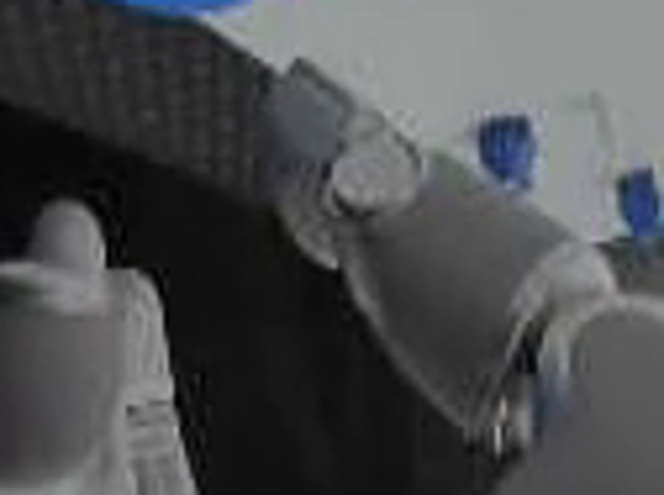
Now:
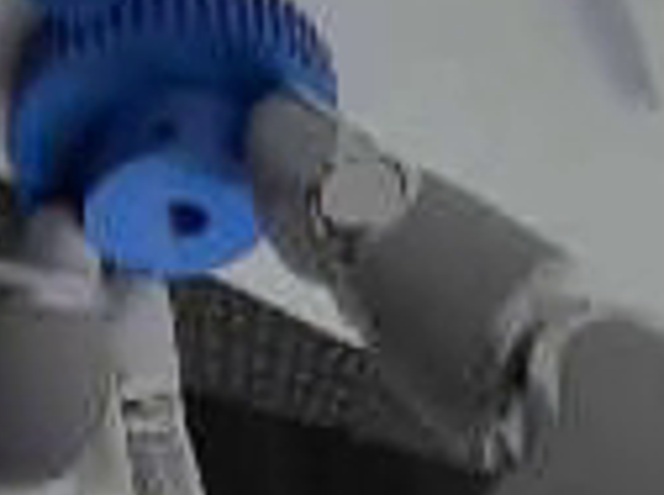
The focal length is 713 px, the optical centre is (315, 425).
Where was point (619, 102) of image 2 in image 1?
out of view
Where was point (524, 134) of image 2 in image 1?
out of view
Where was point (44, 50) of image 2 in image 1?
out of view
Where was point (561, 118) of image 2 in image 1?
out of view
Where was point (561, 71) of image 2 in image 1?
out of view
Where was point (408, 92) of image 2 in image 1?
out of view
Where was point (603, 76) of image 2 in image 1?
out of view
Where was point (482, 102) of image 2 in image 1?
out of view
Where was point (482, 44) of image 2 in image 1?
out of view
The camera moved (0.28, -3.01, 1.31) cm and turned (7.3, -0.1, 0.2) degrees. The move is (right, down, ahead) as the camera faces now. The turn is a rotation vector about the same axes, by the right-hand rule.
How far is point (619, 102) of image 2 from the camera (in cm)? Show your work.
Match in image 1: out of view, so can't triangulate
Depth ≈ 13.8 cm
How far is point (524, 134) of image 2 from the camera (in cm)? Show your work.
Match in image 1: out of view, so can't triangulate
Depth ≈ 14.6 cm
